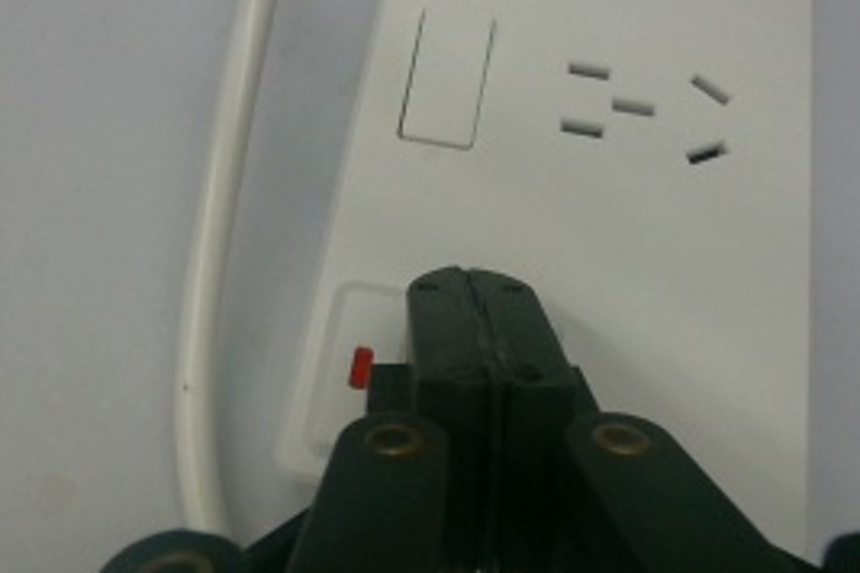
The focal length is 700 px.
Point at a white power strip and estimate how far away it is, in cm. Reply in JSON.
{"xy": [581, 149], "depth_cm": 12.6}
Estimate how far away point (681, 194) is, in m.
0.12
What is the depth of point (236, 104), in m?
0.13
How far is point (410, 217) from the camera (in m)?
0.12
